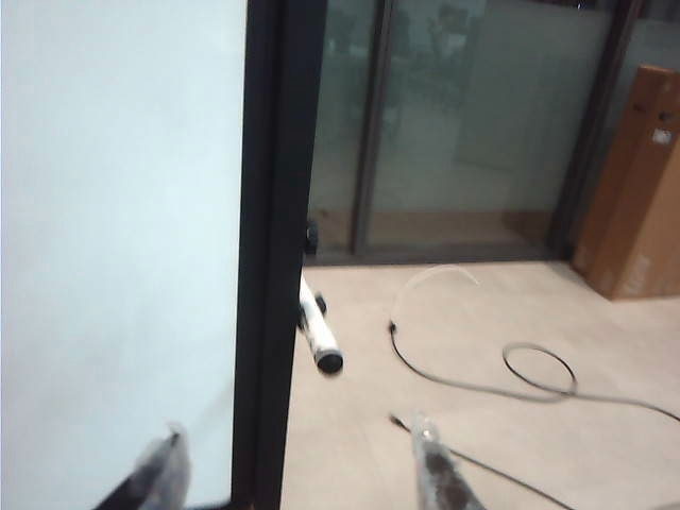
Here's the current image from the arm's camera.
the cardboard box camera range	7.1 ft
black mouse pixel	not visible
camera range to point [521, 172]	7.5 ft
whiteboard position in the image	[107, 213]
